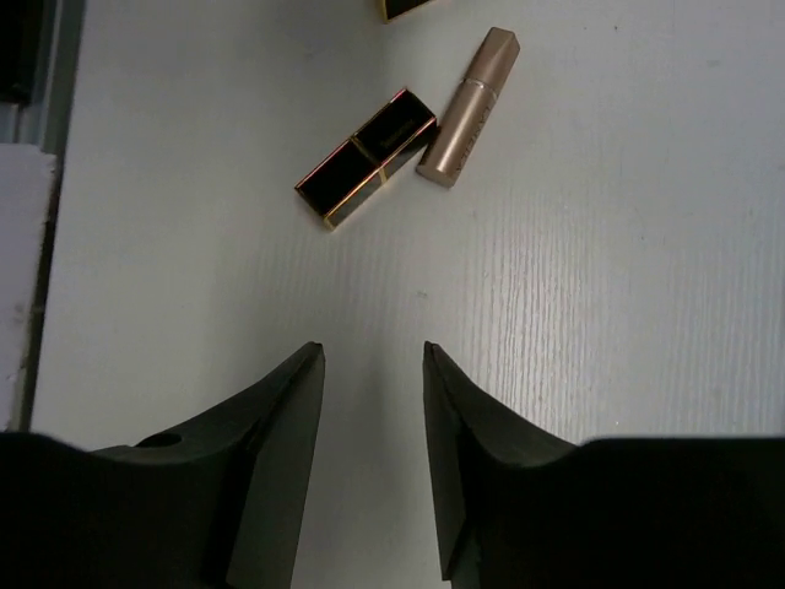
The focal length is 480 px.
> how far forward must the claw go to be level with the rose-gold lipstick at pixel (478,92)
approximately 0.143 meters
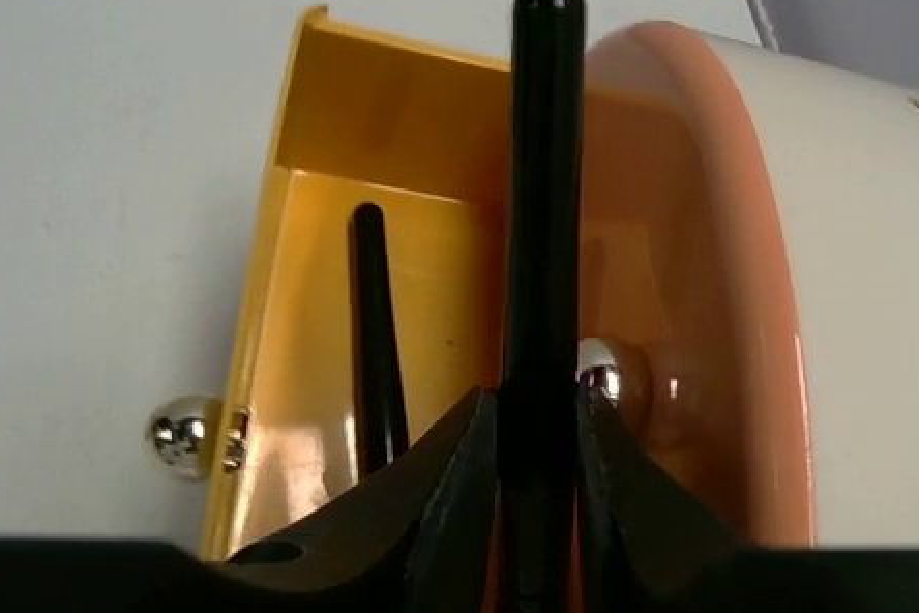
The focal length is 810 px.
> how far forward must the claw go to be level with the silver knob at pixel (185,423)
approximately 0.022 meters
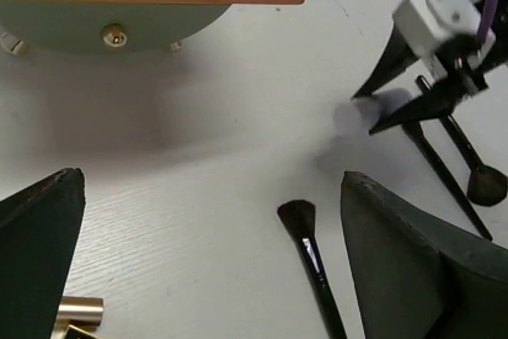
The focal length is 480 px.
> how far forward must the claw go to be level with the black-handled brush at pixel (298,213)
approximately 0.153 meters
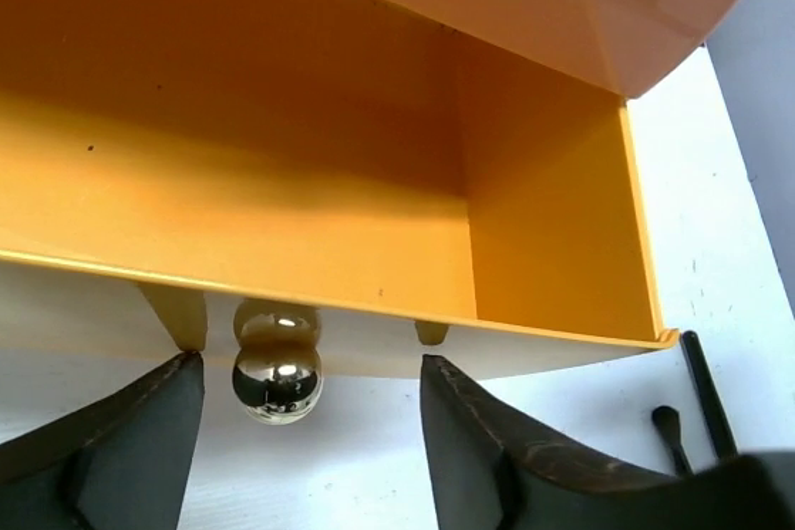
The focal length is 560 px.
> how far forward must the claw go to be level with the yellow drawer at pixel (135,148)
approximately 0.069 meters
